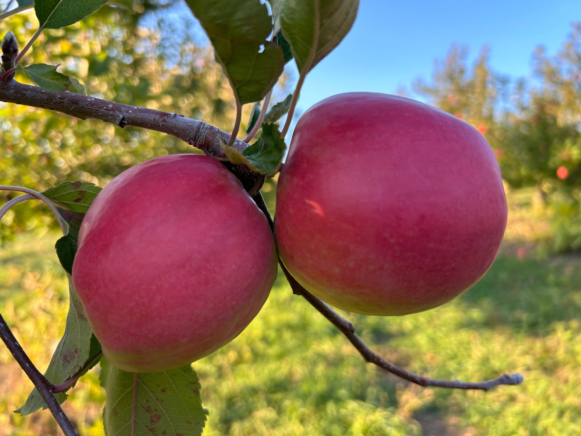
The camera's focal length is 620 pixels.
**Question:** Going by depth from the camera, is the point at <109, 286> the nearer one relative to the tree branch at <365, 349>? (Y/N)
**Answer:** Y

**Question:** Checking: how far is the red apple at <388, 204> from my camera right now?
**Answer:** about 7.3 inches

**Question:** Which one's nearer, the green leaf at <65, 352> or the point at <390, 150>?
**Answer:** the point at <390, 150>

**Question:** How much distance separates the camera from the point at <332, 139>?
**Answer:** about 7.6 inches

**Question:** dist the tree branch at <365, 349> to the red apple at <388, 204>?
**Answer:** about 3.1 inches

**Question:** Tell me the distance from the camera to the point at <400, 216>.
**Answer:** about 7.3 inches

